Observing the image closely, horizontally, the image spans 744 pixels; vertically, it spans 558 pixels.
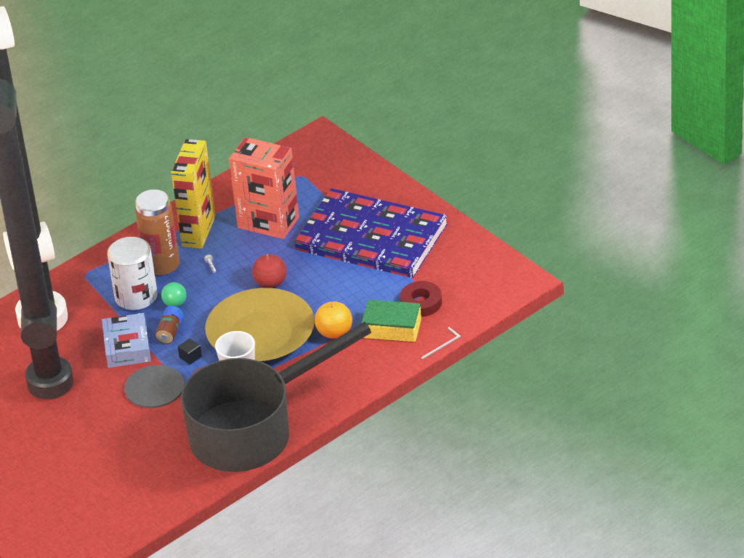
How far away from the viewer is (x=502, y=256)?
16.800 ft

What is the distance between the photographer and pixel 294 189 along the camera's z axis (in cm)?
518.8

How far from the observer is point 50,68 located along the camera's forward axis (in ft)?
22.09

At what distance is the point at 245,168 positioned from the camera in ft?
16.80

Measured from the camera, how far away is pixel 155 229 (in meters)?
5.07

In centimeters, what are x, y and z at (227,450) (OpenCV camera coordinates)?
(-23.2, 27.4, 473.5)

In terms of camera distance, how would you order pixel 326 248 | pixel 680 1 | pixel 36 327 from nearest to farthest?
pixel 36 327 → pixel 326 248 → pixel 680 1

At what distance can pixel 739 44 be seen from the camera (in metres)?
6.13

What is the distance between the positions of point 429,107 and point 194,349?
5.593 ft

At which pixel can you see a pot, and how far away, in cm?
[246, 407], 487.4 cm

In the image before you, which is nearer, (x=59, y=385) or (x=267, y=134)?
(x=59, y=385)

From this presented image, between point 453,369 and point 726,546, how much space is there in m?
0.72

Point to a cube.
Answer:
[189, 351]

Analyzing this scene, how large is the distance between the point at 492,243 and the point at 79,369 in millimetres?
755

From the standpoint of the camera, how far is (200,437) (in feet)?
15.56

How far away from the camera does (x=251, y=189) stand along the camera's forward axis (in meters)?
5.15

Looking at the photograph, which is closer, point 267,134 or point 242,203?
point 242,203

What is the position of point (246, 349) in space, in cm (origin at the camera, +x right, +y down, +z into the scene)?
(-20.7, 11.6, 489.5)

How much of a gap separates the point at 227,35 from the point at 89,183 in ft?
1.91
